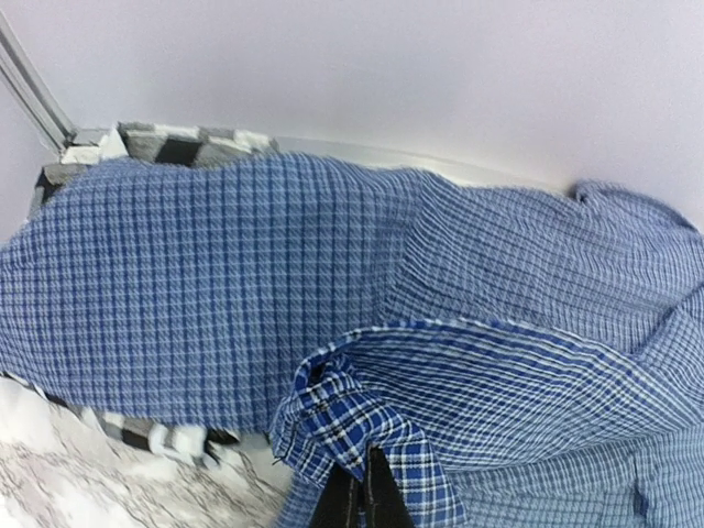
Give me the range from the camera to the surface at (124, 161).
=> 7.9 inches.
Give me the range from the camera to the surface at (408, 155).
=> 13.7 inches.
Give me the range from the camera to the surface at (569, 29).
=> 7.5 inches.
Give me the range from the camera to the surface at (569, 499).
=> 7.9 inches.
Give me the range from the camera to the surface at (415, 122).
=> 12.2 inches.
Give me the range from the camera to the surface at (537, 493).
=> 8.0 inches.
